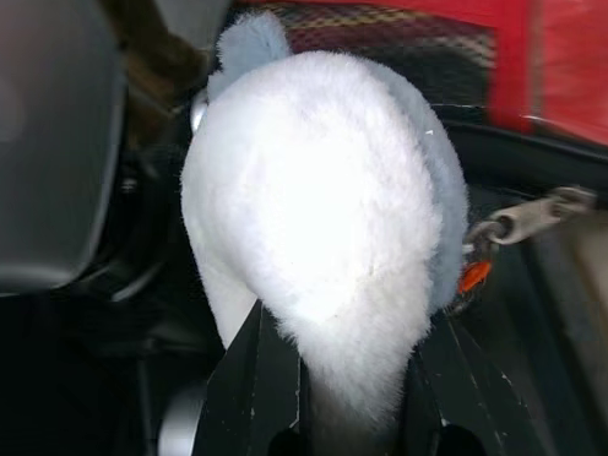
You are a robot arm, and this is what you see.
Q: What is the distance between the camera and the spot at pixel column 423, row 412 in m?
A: ~0.064 metres.
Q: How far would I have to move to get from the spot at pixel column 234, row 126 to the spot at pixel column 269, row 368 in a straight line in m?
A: ~0.037 metres.
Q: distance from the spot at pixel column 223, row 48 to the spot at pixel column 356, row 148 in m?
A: ~0.054 metres.
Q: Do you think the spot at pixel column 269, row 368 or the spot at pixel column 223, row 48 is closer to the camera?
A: The spot at pixel column 269, row 368.
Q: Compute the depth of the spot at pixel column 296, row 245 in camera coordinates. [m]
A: ~0.067 metres.
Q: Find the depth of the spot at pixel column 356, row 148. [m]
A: ~0.067 metres.
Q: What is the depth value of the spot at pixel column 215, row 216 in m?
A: ~0.077 metres.
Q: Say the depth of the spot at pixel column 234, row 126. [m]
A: ~0.076 metres.
